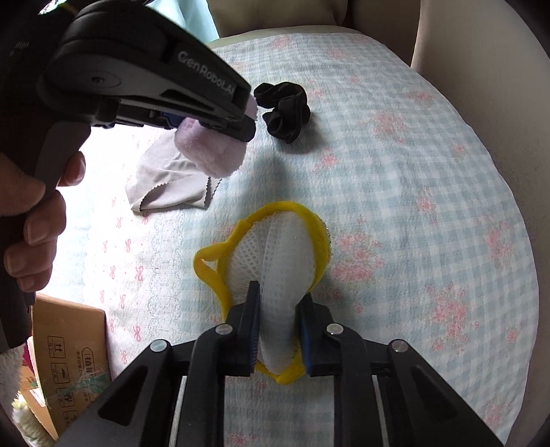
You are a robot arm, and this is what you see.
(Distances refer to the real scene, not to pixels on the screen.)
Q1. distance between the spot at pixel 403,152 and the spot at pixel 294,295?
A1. about 7 in

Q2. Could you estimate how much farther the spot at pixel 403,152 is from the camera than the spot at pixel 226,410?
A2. about 2 in

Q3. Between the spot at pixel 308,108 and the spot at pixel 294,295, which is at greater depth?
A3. the spot at pixel 308,108

